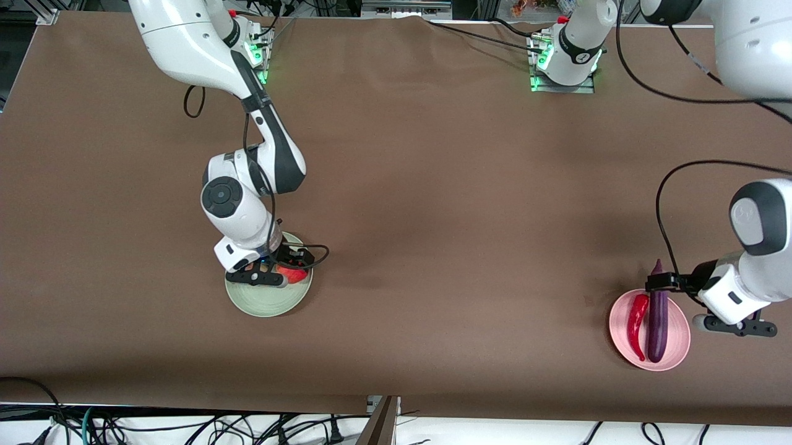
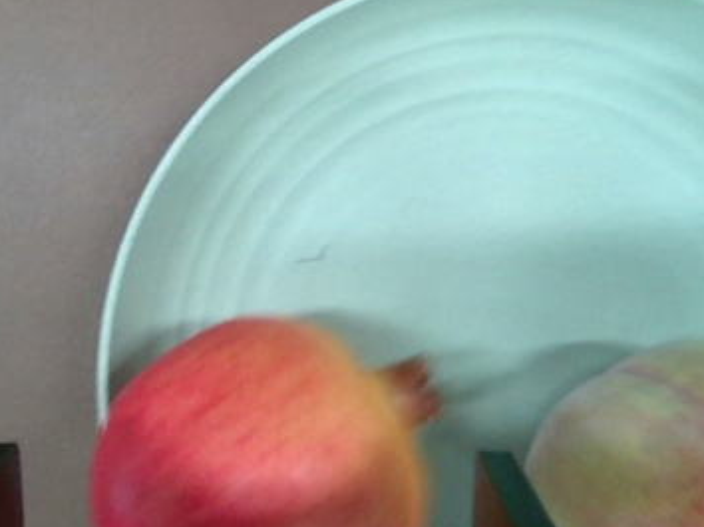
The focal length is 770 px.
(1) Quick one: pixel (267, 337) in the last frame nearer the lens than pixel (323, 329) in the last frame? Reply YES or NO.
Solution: YES
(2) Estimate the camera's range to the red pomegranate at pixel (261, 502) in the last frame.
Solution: about 16.9 centimetres
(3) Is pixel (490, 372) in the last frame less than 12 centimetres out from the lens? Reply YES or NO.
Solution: NO
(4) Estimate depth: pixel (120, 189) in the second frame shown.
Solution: about 23.8 centimetres
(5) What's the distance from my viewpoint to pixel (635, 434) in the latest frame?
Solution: about 18.4 centimetres
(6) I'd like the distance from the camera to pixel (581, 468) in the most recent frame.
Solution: about 18.6 centimetres
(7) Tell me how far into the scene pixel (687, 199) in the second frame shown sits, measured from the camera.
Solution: about 23.0 centimetres
